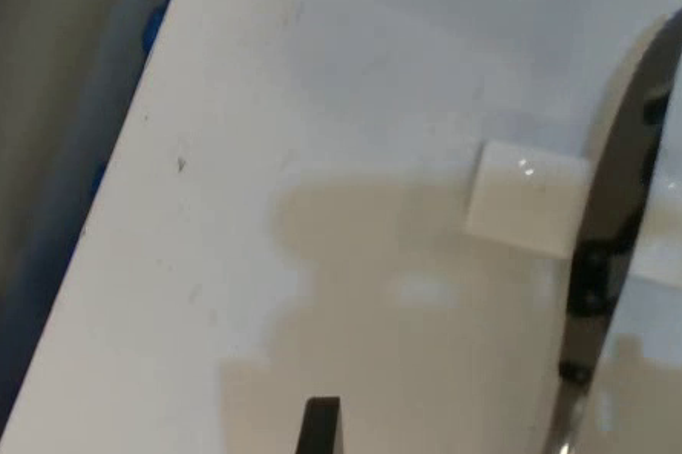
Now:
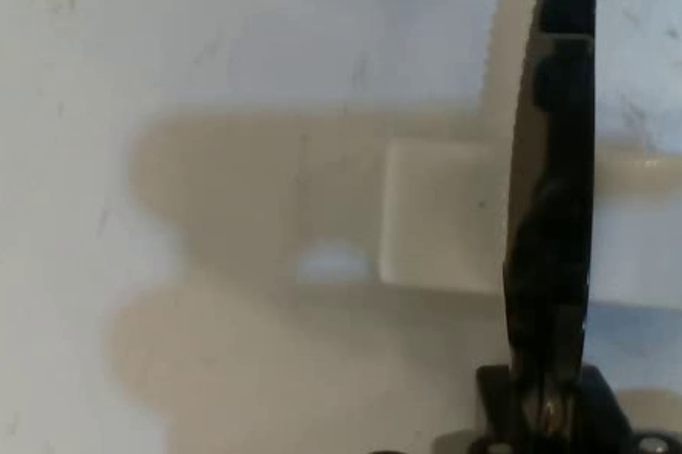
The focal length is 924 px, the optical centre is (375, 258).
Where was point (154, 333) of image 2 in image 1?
[304, 248]
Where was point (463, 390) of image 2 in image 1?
[509, 323]
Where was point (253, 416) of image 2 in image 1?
[360, 317]
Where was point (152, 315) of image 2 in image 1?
[306, 235]
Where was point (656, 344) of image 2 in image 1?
[651, 313]
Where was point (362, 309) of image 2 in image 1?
[449, 254]
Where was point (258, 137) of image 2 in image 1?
[400, 125]
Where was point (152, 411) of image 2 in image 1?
[292, 302]
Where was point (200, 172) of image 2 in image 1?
[357, 143]
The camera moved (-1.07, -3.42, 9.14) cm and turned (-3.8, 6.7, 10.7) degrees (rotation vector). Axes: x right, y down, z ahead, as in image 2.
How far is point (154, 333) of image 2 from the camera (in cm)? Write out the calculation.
Same point in image 1: (304, 248)
Lens distortion: small
Corrected for the turn = (304, 248) rotated by (3.8, -6.7, -10.7) degrees = (188, 210)
Parallax in y = 210 - 333 = -123 px
Pixels from centre = 210 - 258 = -48 px
Depth = (focal length * move down - pixels from centre * move ahead) / parallax = (924 * (-3.42) - (-48) * 9.14) / (-123) = (-3160.08 - (-438.72)) / (-123) = -2721.36 / (-123) = 22.1 cm
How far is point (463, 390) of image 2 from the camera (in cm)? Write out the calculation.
Same point in image 1: (509, 323)
Lens distortion: small
Corrected for the turn = (509, 323) rotated by (3.8, -6.7, -10.7) degrees = (404, 246)
Parallax in y = 246 - 390 = -144 px
Pixels from centre = 246 - 258 = -12 px
Depth = (focal length * move down - pixels from centre * move ahead) / parallax = (924 * (-3.42) - (-12) * 9.14) / (-144) = (-3160.08 - (-109.68)) / (-144) = -3050.4 / (-144) = 21.2 cm
